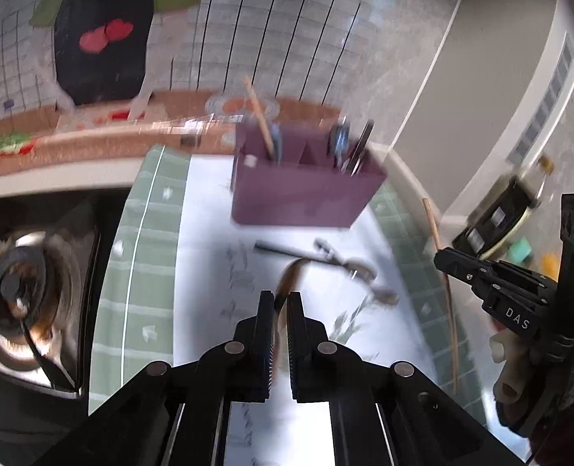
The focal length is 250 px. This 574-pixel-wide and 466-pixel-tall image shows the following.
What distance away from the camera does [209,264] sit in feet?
0.89

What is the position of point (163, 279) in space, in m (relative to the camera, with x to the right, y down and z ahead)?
(-0.131, 0.050, 0.241)

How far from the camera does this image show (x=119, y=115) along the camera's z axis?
0.29 m

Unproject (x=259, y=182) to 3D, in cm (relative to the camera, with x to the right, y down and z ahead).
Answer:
(-2.9, -5.4, 26.4)

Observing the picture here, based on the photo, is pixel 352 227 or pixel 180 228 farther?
pixel 352 227

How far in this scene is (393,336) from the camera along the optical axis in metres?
0.27

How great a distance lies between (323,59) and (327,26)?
5.7cm

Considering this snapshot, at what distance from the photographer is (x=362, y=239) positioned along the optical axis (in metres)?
0.36

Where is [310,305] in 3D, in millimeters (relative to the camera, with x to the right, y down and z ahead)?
(27, 81, 275)

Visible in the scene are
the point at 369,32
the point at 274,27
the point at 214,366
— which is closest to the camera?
the point at 214,366

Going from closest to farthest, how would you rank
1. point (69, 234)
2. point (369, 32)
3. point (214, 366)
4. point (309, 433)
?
point (214, 366), point (309, 433), point (69, 234), point (369, 32)

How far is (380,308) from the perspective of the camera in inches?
11.53

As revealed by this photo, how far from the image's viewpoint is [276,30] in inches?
10.33

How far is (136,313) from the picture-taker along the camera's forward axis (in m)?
0.20

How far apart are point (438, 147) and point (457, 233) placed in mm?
169

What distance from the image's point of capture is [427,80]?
13.90 inches

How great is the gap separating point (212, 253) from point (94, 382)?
0.20 metres

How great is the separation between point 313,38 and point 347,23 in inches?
2.34

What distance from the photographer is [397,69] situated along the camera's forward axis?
337 millimetres

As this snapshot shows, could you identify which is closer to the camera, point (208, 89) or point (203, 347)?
point (203, 347)

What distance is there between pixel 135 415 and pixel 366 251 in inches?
13.49

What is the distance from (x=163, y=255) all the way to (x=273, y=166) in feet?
0.51
